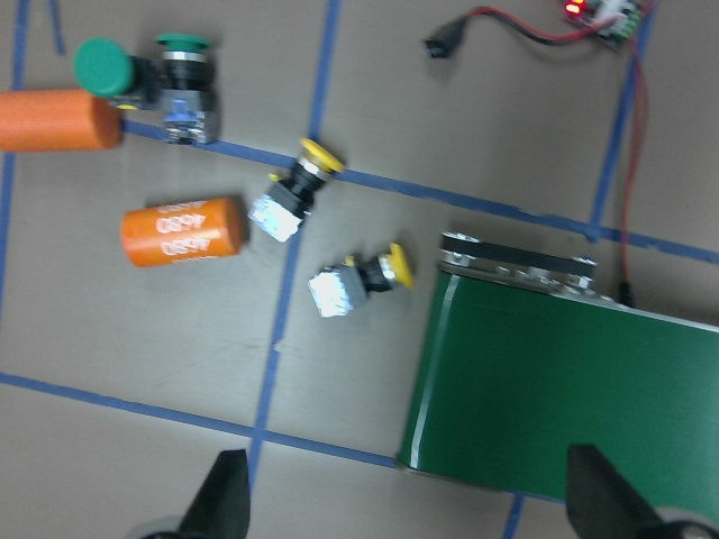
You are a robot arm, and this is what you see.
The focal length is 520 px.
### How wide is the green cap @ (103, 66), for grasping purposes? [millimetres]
38 mm

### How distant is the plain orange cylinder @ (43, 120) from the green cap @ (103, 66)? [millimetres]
77 mm

